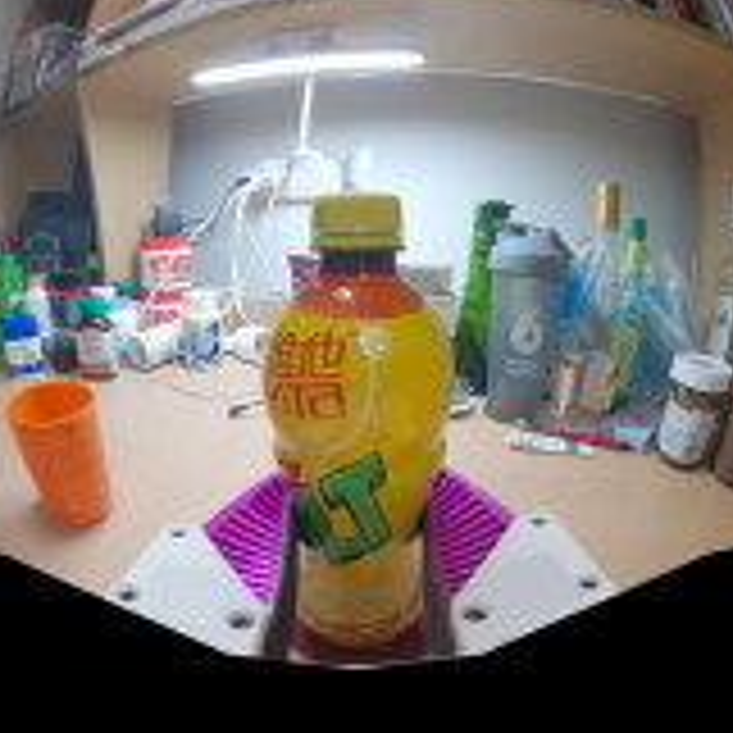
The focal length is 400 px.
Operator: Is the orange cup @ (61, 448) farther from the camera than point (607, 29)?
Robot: no
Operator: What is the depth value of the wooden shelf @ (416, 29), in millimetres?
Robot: 334 millimetres
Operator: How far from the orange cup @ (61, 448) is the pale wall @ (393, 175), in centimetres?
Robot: 66.9 centimetres
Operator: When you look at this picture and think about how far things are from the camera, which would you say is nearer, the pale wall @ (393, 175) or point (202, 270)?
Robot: the pale wall @ (393, 175)
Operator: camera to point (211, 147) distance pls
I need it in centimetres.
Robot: 71.9 centimetres
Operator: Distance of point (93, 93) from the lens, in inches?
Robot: 15.9 inches
